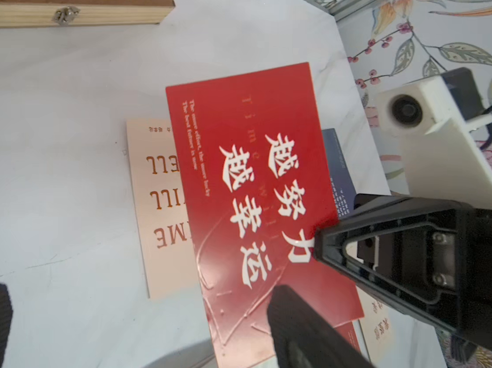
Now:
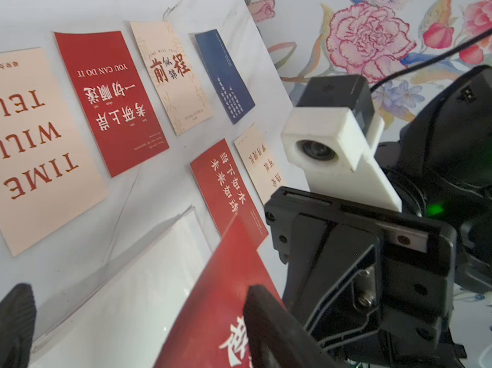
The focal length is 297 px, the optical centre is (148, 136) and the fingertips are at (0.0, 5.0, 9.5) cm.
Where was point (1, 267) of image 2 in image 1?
[139, 306]
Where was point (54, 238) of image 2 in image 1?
[180, 295]
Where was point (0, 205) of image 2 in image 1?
[149, 250]
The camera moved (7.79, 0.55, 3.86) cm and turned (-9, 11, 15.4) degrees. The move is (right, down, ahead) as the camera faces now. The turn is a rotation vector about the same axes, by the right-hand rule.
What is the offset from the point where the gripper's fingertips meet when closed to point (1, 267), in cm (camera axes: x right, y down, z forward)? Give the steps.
Match in image 1: (139, 306)
Lens distortion: small
With the camera's turn undone = (139, 306) rotated by (9, -11, -15.4) degrees = (121, 254)
Parallax in x = 121 - 1 = 120 px
Pixels from centre = 121 - 148 = -27 px
Depth = (focal length * move right - pixels from centre * move ahead) / parallax = (297 * 7.79 - (-27) * 3.86) / 120 = (2313.63 - (-104.22)) / 120 = 2417.85 / 120 = 20.1 cm
Right of the camera ~ -10.0 cm
Down from the camera ~ 8.3 cm
From the fingertips = (right, down, depth) - fingertips = (-10.0, 8.3, 20.1) - (0.0, 5.0, 9.5) = (-10.0, 3.3, 10.6) cm
Would the fingertips close on that exact spot? no
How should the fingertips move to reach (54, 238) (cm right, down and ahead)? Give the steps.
Match in image 1: (180, 295)
Lens distortion: small
With the camera's turn undone = (180, 295) rotated by (9, -11, -15.4) degrees = (155, 232)
Parallax in x = 155 - 54 = 101 px
Pixels from centre = 155 - 148 = 7 px
Depth = (focal length * move right - pixels from centre * move ahead) / parallax = (297 * 7.79 - 7 * 3.86) / 101 = (2313.63 - 27.02) / 101 = 2286.61 / 101 = 22.6 cm
Right of the camera ~ -7.1 cm
Down from the camera ~ 7.3 cm
From the fingertips = (right, down, depth) - fingertips = (-7.1, 7.3, 22.6) - (0.0, 5.0, 9.5) = (-7.1, 2.3, 13.1) cm
Would the fingertips close on that exact spot? no
